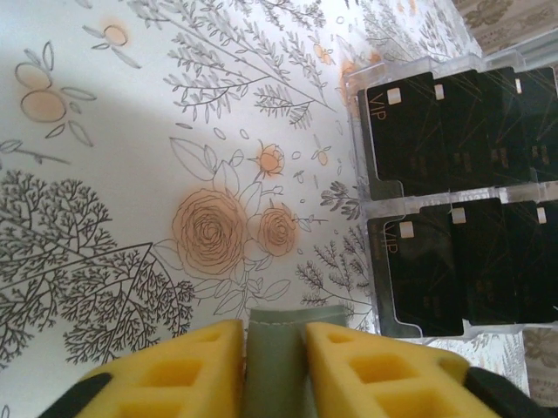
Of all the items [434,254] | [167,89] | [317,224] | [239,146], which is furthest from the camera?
[434,254]

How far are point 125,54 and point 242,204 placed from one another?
81 mm

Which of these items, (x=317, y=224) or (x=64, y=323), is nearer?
(x=64, y=323)

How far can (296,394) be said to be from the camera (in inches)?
3.65

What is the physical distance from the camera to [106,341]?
118 millimetres

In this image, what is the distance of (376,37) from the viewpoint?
30.2 centimetres

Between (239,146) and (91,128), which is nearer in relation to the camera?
(91,128)

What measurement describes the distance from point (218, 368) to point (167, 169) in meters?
0.098

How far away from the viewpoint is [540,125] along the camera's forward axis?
0.246m

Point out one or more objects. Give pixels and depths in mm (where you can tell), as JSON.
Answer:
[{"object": "card holder", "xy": [279, 375], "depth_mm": 92}, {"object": "clear plastic rack", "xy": [370, 196]}]

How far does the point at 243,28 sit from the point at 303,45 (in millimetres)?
52

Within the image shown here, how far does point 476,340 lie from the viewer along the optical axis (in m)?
0.388

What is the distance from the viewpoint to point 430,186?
0.238 m

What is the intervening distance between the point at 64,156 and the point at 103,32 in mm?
53

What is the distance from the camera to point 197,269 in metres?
0.146

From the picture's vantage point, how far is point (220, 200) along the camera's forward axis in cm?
15.9

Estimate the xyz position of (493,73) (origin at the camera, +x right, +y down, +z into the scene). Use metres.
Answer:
(0.154, -0.099, 0.244)

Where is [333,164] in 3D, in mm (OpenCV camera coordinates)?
(35, -31, 229)
